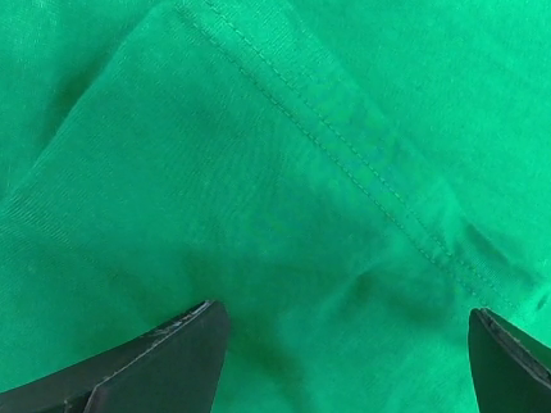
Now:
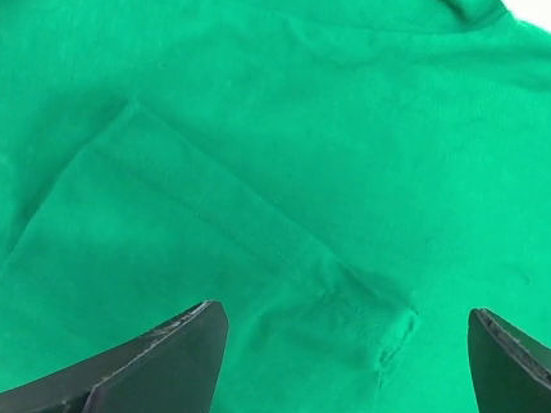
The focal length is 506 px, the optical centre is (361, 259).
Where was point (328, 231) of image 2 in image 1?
[456, 171]
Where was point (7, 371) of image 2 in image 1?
[27, 321]
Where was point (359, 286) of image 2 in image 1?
[482, 248]
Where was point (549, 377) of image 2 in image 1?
on the gripper
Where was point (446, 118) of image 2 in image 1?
out of view
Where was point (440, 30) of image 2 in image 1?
out of view
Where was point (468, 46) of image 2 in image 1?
out of view
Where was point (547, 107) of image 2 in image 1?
out of view
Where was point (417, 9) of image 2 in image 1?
out of view
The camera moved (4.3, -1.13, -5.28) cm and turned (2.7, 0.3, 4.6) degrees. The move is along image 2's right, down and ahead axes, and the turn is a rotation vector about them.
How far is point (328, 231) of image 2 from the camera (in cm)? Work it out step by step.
Same point in image 1: (456, 171)
Lens distortion: small
Corrected for the turn = (456, 171) rotated by (-2.7, -0.3, -4.6) degrees = (446, 188)
Shift in x = 446 − 328 = 118 px
Pixels from centre = 446 − 361 = 85 px
Depth = (focal length × move right − pixels from centre × move ahead) / shift = (506 × 4.3 − 85 × (-5.28)) / 118 = (2175.8 − (-448.8)) / 118 = 2624.6 / 118 = 22.2 cm
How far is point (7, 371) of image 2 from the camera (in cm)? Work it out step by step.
Same point in image 1: (27, 321)
Lens distortion: too large to triangulate
Estimated depth ≈ 17.9 cm
